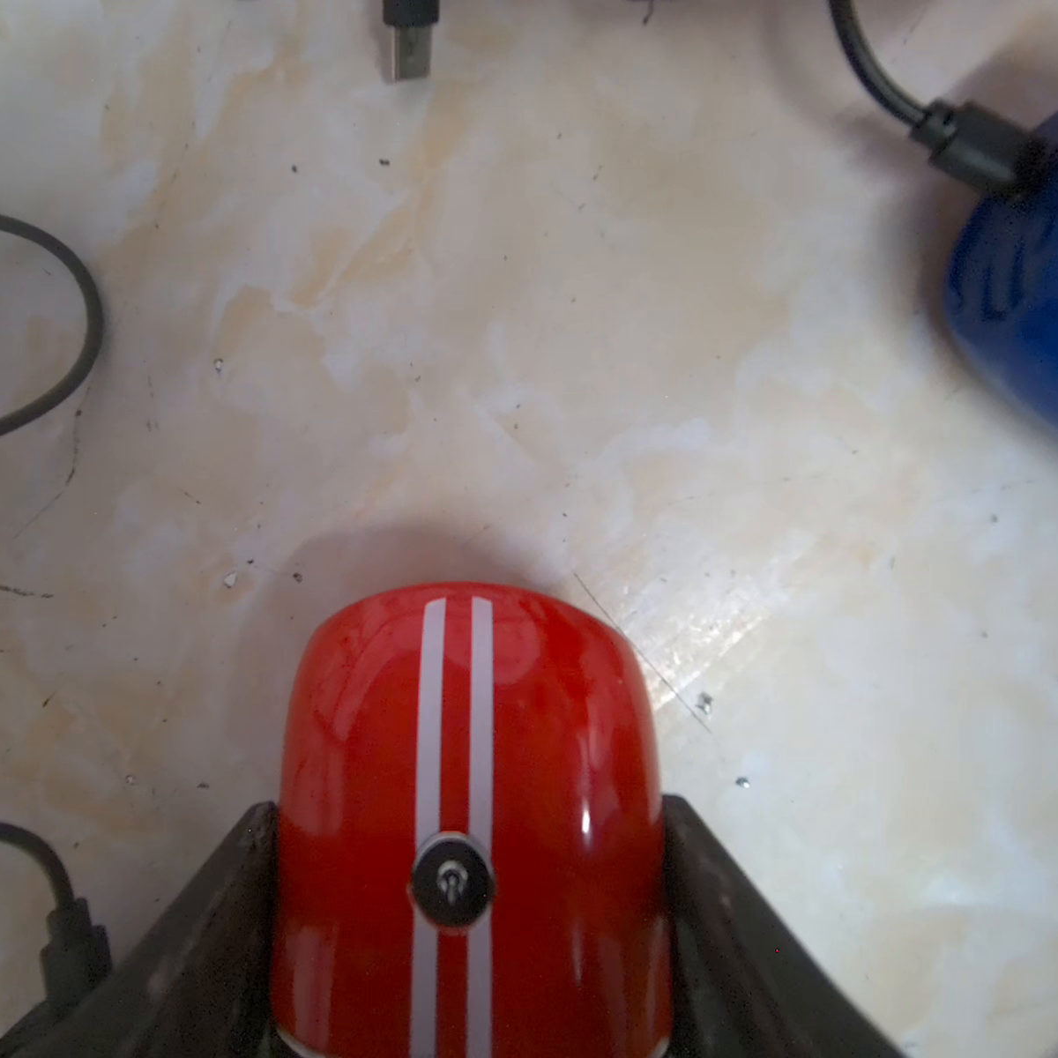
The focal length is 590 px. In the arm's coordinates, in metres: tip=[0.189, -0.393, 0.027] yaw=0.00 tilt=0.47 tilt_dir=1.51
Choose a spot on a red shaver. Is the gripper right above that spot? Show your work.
Red shaver: pixel (526, 698)
Going straight down, the gripper lands at: (454, 845)
Gap right in the picture ≈ 0.009 m
Gap up in the picture ≈ 0.028 m
Picture right, in the arm's axes = (cos(yaw), sin(yaw)) = (cos(0.00), sin(0.00)) = (1.000, 0.000)
Picture up, in the arm's axes = (-sin(yaw), cos(yaw)) = (0.000, 1.000)
Move = gap right · picture right + gap up · picture up = 0.009 · (1.000, 0.000) + 0.028 · (0.000, 1.000) = (0.009, 0.028) m
New position = tip + move = (0.189, -0.393) + (0.009, 0.028) = (0.198, -0.365) m
Length of the move = √(0.009² + 0.028²) = 0.029 m
Lined up (within 0.02 m)? 0.029 ≥ 0.02, so no
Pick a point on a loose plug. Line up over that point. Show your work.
Loose plug: pixel (407, 50)
Going straight down, the gripper lands at: (454, 845)
Gap right in the picture ≈ -0.008 m
Gap up in the picture ≈ 0.128 m
Picture right, in the arm's axes = (cos(yaw), sin(yaw)) = (cos(0.00), sin(0.00)) = (1.000, 0.000)
Picture up, in the arm's axes = (-sin(yaw), cos(yaw)) = (0.000, 1.000)
Move = gap right · picture right + gap up · picture up = -0.008 · (1.000, 0.000) + 0.128 · (0.000, 1.000) = (-0.008, 0.128) m
New position = tip + move = (0.189, -0.393) + (-0.008, 0.128) = (0.181, -0.265) m
Length of the move = √((-0.008)² + 0.128²) = 0.128 m
Lined up already (within 0.02 m)? 0.128 ≥ 0.02, so no
